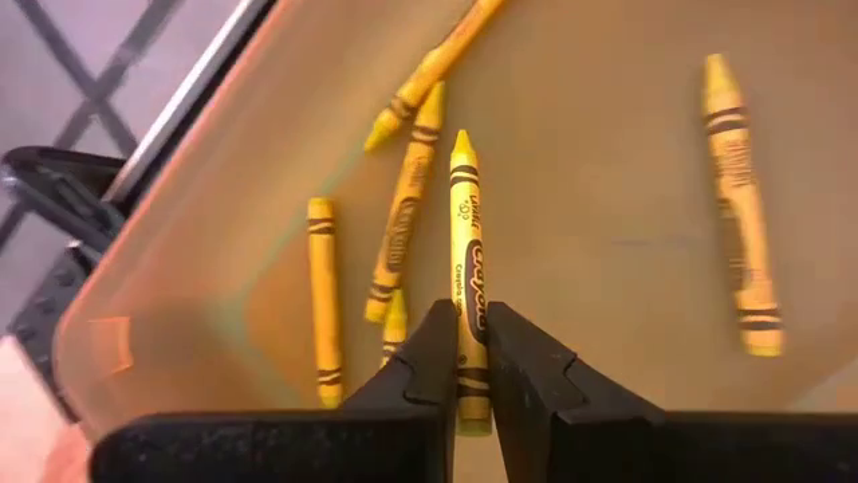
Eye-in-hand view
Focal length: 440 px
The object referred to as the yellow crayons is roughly 3.7 in long.
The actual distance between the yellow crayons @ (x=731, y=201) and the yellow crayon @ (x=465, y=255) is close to 3.5 in.
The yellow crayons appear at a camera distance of 5.2 in.
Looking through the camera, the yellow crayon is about 4.2 in away.
